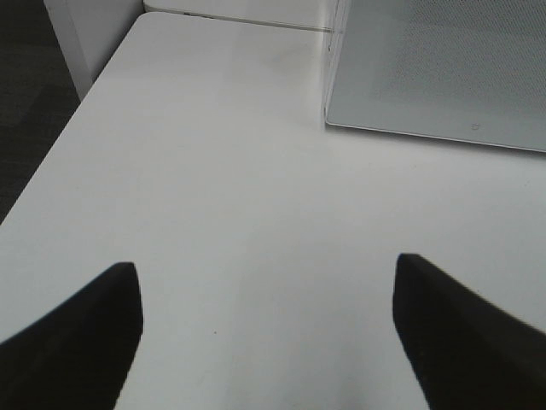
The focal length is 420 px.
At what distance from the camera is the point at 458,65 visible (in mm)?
439

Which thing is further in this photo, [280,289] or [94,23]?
[94,23]

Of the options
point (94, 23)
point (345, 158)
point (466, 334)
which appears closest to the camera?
point (466, 334)

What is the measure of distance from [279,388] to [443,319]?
0.899ft

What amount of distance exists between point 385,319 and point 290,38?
0.480m

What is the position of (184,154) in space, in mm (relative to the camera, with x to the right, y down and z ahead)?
(-103, -38, 501)

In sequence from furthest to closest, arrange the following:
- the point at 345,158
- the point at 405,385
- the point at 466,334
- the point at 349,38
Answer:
the point at 345,158 → the point at 349,38 → the point at 405,385 → the point at 466,334

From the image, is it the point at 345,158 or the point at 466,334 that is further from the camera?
the point at 345,158

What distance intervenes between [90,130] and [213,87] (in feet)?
0.566

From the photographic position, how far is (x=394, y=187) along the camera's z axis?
18.89 inches

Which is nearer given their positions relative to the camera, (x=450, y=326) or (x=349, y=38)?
(x=450, y=326)

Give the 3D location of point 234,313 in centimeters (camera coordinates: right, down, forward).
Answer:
(-3.3, 11.2, 37.2)

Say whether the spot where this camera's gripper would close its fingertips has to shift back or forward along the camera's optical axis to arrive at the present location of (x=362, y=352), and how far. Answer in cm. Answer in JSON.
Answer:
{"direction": "forward", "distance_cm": 23.4}

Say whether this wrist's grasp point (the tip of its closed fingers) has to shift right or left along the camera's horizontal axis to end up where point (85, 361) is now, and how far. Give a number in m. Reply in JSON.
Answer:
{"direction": "left", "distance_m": 0.038}

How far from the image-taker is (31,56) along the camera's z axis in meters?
1.940

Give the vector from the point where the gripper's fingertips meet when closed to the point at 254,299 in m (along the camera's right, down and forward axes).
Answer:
(-0.015, 0.070, 0.261)

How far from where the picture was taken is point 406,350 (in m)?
0.114

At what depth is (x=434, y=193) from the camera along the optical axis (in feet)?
1.563

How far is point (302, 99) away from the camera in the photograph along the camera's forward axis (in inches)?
22.88

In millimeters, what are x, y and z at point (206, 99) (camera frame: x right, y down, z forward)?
(-89, -118, 572)

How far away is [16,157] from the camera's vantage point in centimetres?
152.6

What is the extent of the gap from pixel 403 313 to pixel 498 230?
389 mm

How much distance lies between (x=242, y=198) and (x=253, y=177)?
0.034 m

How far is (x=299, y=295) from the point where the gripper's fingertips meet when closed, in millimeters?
275

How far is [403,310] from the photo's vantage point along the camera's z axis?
0.115 meters

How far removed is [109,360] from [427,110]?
1.531 feet

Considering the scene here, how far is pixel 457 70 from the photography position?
44.4cm
